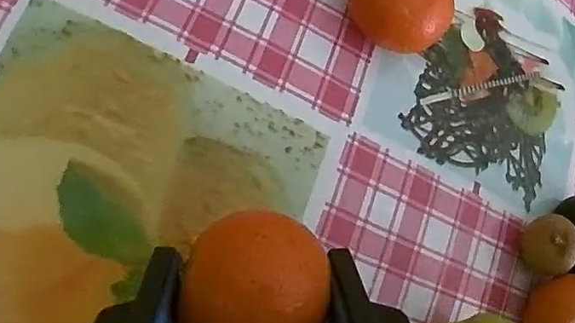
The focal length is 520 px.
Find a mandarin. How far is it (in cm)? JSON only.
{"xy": [257, 276], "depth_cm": 9.5}
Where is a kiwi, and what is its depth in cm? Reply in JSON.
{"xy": [550, 241], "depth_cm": 17.7}
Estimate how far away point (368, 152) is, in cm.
18.3
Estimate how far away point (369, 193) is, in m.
0.179
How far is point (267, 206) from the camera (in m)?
0.167
